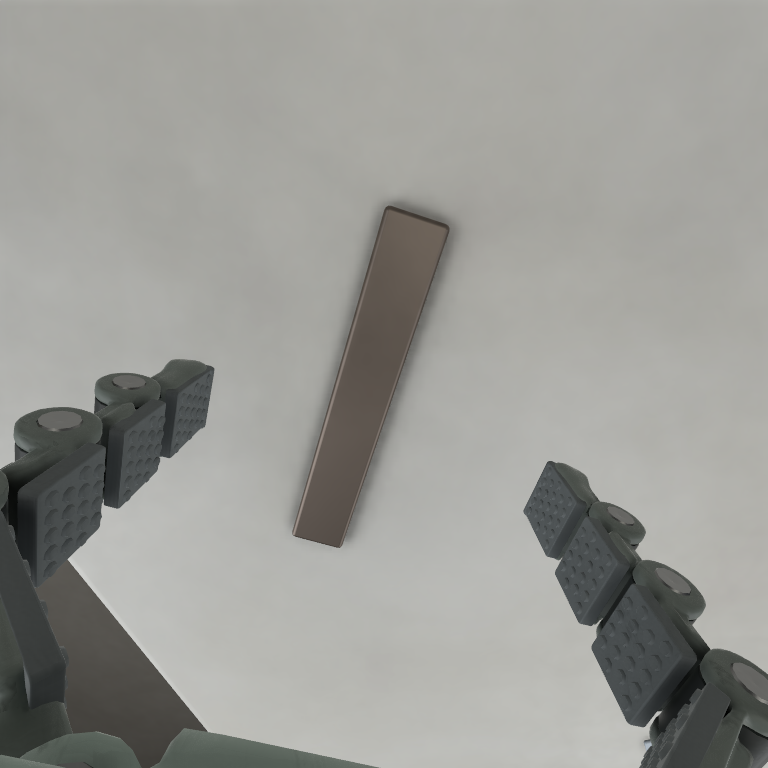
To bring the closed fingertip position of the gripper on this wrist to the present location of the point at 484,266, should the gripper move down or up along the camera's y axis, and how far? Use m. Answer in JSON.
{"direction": "up", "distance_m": 0.085}

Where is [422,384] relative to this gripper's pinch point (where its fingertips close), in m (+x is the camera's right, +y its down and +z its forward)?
(0.026, -0.020, 0.112)

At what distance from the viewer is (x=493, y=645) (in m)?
0.333

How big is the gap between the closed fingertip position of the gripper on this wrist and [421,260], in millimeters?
119

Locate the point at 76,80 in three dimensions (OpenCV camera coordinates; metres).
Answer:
(-0.151, -0.149, 0.210)

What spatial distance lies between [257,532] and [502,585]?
18.1 cm

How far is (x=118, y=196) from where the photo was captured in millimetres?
228

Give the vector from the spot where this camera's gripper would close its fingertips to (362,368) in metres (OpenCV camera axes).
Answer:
(-0.010, -0.029, 0.101)

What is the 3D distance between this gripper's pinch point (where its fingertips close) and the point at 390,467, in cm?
13.7

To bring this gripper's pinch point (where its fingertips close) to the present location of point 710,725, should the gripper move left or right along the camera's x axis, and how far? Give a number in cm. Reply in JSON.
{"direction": "right", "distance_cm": 5.5}

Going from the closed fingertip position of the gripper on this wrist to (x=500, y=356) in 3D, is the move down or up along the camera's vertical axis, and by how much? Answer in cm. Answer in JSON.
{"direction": "up", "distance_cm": 3.6}

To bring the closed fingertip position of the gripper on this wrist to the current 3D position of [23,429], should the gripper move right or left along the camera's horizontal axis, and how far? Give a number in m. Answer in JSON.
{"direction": "left", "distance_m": 0.069}

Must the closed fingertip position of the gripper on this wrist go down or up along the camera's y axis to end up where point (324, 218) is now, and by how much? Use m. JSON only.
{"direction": "up", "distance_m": 0.109}

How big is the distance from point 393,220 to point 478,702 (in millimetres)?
381

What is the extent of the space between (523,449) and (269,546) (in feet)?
0.619

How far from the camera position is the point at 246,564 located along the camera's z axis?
0.312 m

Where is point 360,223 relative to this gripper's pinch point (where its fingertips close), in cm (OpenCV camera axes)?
(-1.0, -10.6, 8.1)

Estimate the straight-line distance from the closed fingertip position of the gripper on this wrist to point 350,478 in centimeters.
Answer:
13.5

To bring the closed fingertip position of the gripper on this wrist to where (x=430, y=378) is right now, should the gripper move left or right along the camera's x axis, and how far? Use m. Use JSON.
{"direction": "right", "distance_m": 0.030}

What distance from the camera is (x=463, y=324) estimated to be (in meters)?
0.247
